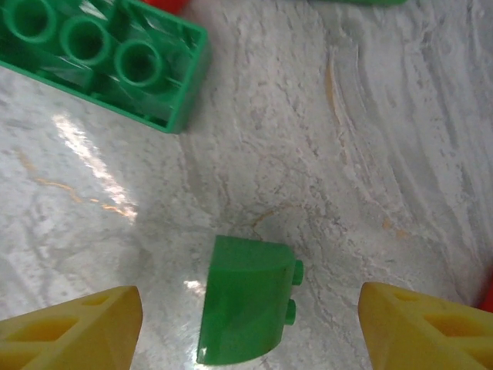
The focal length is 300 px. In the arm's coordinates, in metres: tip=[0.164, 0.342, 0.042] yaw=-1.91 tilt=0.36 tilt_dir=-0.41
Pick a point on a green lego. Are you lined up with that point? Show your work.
Green lego: at (249, 307)
Spot straight below the gripper: (250, 299)
Error right in the picture ≈ -0.001 m
Error up in the picture ≈ -0.001 m
Picture right, in the arm's axes = (cos(yaw), sin(yaw)) = (cos(-1.91), sin(-1.91)) = (-0.333, -0.943)
Picture up, in the arm's axes = (-sin(yaw), cos(yaw)) = (0.943, -0.333)
Move = error right * picture right + error up * picture up = -0.001 * (-0.333, -0.943) + (-0.001) * (0.943, -0.333) = (-0.001, 0.001) m
New position = tip + move = (0.164, 0.342) + (-0.001, 0.001) = (0.163, 0.343) m
Length of the move = sqrt((-0.001)^2 + 0.001^2) = 0.001 m
Lined up (within 0.02 m)? 0.001 < 0.02, so yes
